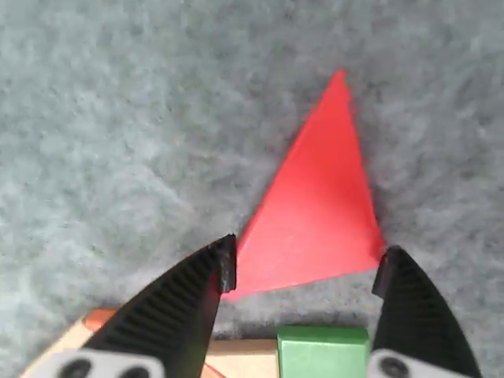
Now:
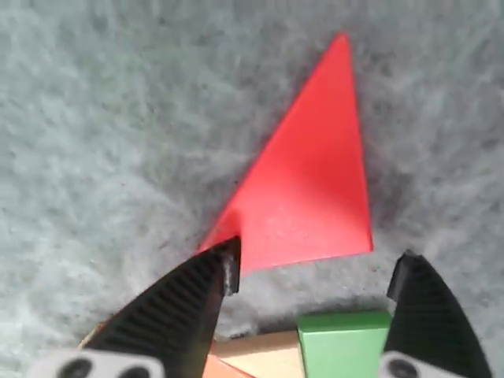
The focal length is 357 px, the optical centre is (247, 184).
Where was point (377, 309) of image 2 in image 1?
[356, 326]
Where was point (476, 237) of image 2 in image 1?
[456, 264]
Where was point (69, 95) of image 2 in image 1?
[100, 88]
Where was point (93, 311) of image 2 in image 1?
[88, 296]
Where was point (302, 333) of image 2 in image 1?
[280, 341]
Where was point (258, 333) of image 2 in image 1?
[240, 338]
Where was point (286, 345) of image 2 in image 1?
[264, 351]
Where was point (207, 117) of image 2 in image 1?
[217, 121]
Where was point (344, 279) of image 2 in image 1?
[328, 292]
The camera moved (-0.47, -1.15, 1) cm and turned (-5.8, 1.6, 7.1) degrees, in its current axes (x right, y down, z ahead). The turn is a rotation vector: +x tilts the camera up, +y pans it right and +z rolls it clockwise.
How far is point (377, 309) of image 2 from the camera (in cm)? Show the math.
Match in image 1: (356, 326)
Lens distortion: small
Corrected for the turn = (356, 326) rotated by (5.8, -1.6, -7.1) degrees = (356, 272)
Shift in y = 272 − 309 = -37 px
Pixels from centre = 272 − 184 = 88 px
Depth = (focal length × move down − pixels from centre × move ahead) ÷ shift = (357 × (-1.15) − 88 × 1) ÷ (-37) = (-410.55 − 88) ÷ (-37) = -498.55 ÷ (-37) = 13.5 cm
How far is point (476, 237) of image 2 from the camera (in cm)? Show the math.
Match in image 1: (456, 264)
Lens distortion: small
Corrected for the turn = (456, 264) rotated by (5.8, -1.6, -7.1) degrees = (446, 201)
Shift in y = 201 − 237 = -36 px
Pixels from centre = 201 − 184 = 17 px
Depth = (focal length × move down − pixels from centre × move ahead) ÷ shift = (357 × (-1.15) − 17 × 1) ÷ (-36) = (-410.55 − 17) ÷ (-36) = -427.55 ÷ (-36) = 11.9 cm
